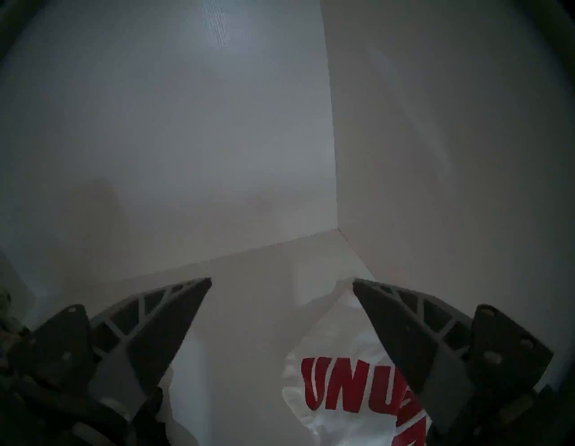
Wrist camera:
Q1. Find the depth of pixel (434, 361). No need to be exact. Tell me briefly.
A1. The range from the camera to pixel (434, 361) is 5 centimetres.

Q2. What's the 3D distance pixel (170, 295) to pixel (372, 381)? No need to be exact. Tell me briefly.
A2. The distance separating pixel (170, 295) and pixel (372, 381) is roughly 23 centimetres.

Q3. Which is farther away in this picture, pixel (110, 288) or pixel (372, 381)? Tell me briefly.
A3. Comparing pixel (372, 381) and pixel (110, 288), the more distant object is pixel (110, 288).

